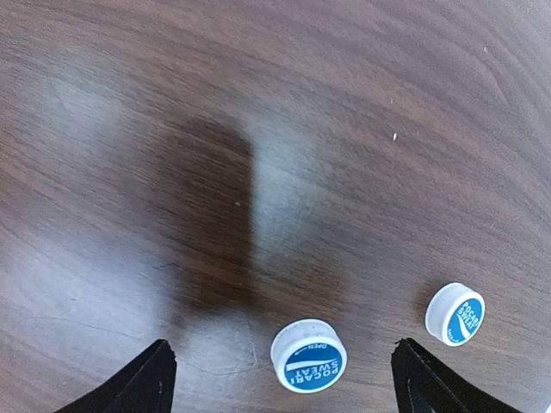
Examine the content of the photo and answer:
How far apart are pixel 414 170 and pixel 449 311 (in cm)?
6.7

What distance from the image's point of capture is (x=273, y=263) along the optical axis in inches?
4.42

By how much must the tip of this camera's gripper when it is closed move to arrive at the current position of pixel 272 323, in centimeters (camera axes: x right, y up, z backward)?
(-0.5, 0.6, -2.2)

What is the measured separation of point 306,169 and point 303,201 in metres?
0.012

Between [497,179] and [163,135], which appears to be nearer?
[163,135]

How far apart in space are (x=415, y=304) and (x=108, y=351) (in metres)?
0.145

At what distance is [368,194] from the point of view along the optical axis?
0.116 meters

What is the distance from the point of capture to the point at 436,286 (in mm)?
126

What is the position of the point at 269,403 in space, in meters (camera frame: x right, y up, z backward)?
(-0.005, -0.096, -0.118)

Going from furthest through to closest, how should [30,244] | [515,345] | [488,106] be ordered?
[515,345] → [488,106] → [30,244]

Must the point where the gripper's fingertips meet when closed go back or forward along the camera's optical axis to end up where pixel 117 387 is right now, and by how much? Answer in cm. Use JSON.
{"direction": "back", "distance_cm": 3.3}

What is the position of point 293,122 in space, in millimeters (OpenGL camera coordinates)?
(5, 31, -109)

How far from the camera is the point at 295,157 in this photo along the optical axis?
11.0cm

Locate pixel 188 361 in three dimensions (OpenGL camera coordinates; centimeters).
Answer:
(-4.0, -6.8, -11.0)

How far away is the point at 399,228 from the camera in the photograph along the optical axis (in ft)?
0.393

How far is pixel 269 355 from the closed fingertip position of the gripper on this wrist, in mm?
27

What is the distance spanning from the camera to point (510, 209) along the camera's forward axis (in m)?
0.131

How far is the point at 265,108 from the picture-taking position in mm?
107

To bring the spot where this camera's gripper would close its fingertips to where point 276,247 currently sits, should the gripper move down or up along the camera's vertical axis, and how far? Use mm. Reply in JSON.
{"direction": "up", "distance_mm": 38}

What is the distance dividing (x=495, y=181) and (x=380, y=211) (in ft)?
0.252

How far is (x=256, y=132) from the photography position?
10.7cm

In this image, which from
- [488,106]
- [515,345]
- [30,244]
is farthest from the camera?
[515,345]

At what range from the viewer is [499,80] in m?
0.125

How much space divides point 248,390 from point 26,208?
130 mm

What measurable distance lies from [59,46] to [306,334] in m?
0.163

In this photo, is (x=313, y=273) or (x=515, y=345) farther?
(x=515, y=345)

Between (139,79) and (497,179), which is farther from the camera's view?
(497,179)
